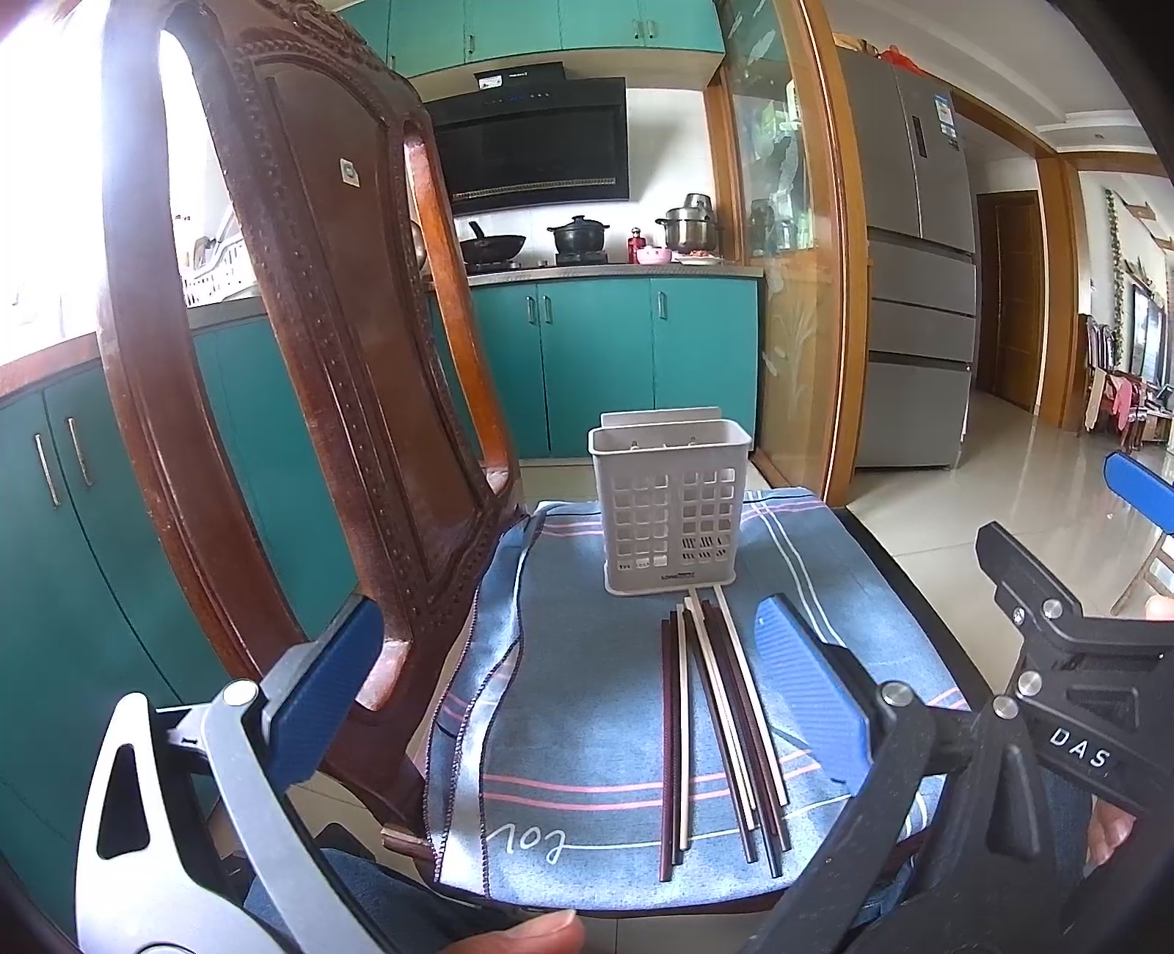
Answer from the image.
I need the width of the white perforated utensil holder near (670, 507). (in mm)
about 123mm
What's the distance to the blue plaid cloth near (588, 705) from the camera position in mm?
about 280mm
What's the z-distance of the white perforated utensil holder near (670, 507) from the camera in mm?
about 368mm
